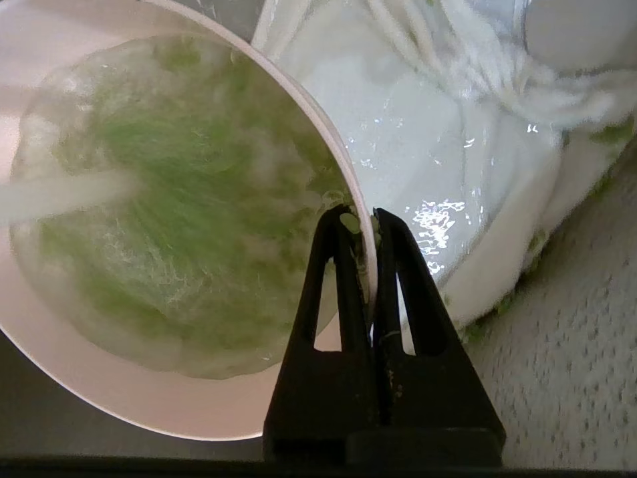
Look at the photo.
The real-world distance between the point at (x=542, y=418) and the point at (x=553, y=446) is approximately 2.0cm.
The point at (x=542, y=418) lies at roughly 24.1cm from the camera.
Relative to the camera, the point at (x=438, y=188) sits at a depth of 32.2cm.
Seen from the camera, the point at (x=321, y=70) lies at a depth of 29.9cm.
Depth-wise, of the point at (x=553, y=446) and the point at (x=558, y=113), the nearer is the point at (x=553, y=446).
